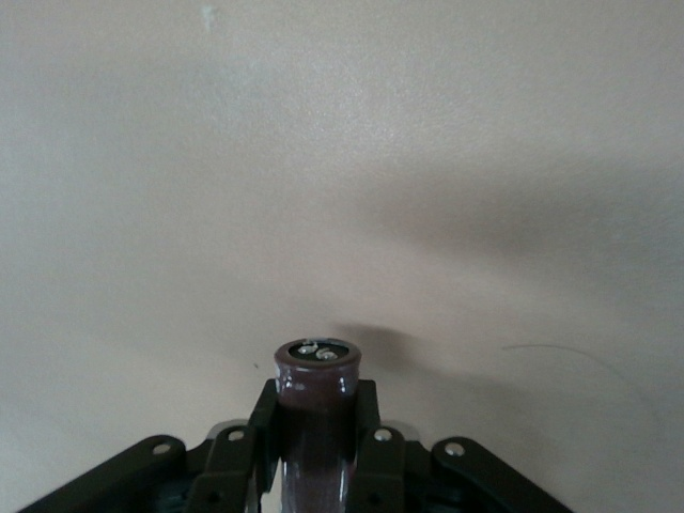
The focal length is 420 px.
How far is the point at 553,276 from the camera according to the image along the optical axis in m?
0.15

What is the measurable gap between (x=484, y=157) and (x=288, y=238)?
8.5cm

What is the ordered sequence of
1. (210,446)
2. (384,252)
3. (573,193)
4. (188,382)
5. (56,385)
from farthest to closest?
(56,385) > (188,382) > (384,252) > (573,193) > (210,446)

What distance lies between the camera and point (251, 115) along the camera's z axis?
171mm

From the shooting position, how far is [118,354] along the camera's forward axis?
22.2 centimetres

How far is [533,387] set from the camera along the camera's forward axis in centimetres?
16.2

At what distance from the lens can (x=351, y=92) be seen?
15.8 centimetres

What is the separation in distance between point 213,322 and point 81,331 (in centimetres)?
8.6

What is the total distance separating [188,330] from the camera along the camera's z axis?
205mm

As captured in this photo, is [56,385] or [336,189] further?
[56,385]

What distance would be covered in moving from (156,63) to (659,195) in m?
0.20

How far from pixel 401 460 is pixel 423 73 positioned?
128 mm

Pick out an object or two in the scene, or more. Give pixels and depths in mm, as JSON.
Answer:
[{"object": "capacitor", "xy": [317, 401], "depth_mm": 138}]

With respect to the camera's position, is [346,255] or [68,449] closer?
[346,255]

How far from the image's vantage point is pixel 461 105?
0.15 m

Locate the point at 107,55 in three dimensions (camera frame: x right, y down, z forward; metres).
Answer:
(-0.107, -0.092, 0.184)

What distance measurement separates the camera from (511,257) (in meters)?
0.15

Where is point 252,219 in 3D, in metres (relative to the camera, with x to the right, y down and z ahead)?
(-0.041, -0.018, 0.181)
